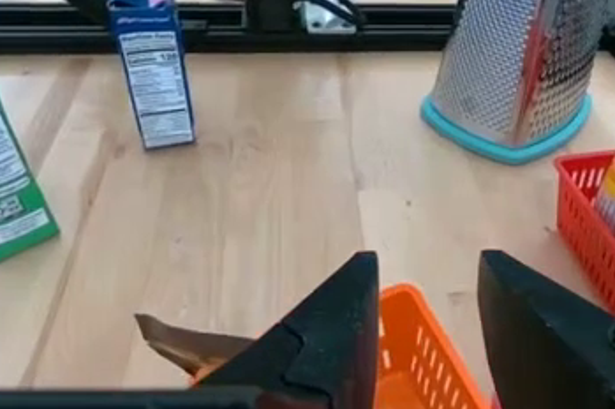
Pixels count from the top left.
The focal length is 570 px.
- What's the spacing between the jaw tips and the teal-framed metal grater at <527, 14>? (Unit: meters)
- My estimate: 0.34 m.
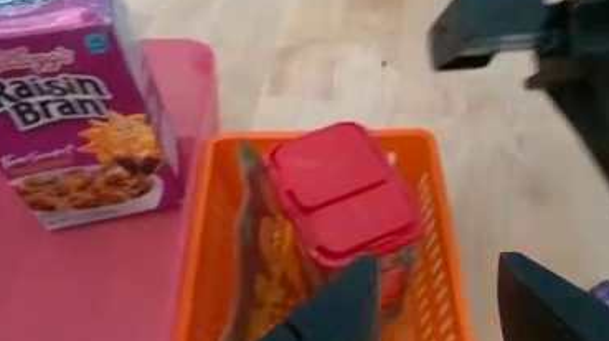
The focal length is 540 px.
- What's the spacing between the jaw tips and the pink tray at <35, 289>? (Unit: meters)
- My estimate: 0.24 m.
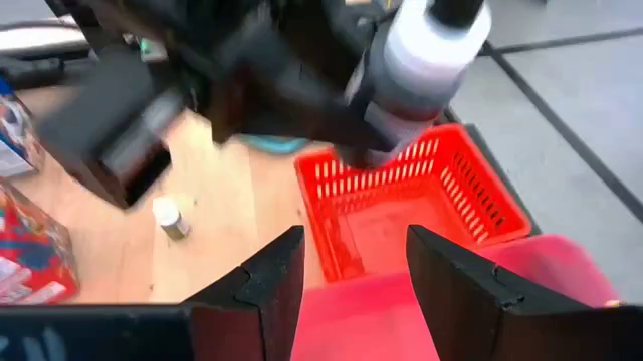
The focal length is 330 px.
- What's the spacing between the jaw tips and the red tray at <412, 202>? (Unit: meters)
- My estimate: 0.21 m.
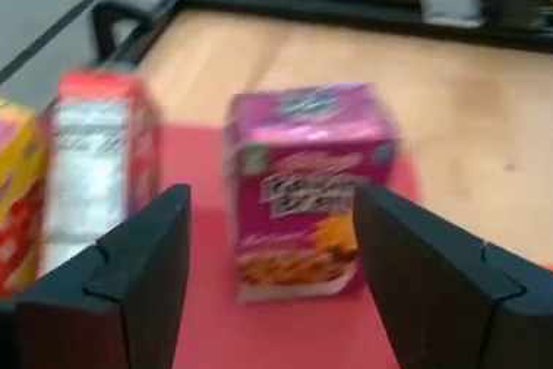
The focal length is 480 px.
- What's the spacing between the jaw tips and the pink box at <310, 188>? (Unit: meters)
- My estimate: 0.12 m.
